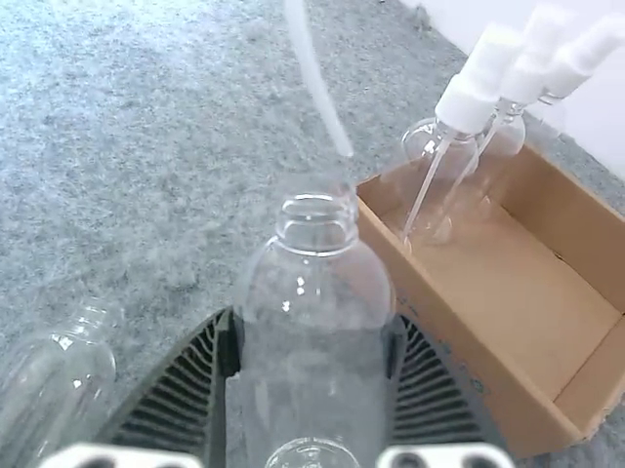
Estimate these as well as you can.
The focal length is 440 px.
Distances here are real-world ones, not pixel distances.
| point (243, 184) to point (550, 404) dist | 21.9 cm. |
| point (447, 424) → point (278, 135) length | 28.9 cm. |
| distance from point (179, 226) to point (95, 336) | 7.9 cm. |
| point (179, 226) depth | 27.1 cm. |
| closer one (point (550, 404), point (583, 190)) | Point (550, 404). |
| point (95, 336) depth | 22.1 cm. |
